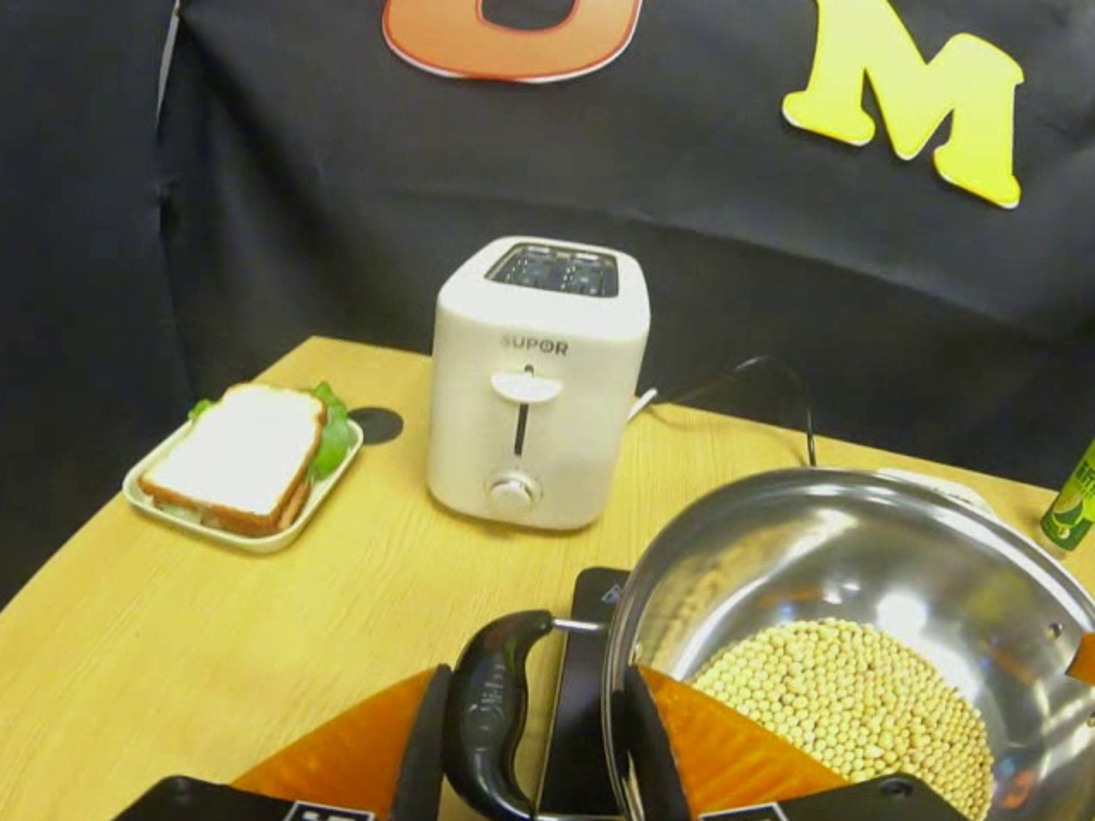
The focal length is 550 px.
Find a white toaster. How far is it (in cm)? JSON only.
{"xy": [546, 296], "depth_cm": 28.3}
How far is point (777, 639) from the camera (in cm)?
23.3
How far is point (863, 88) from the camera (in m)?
0.413
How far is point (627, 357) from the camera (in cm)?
27.9
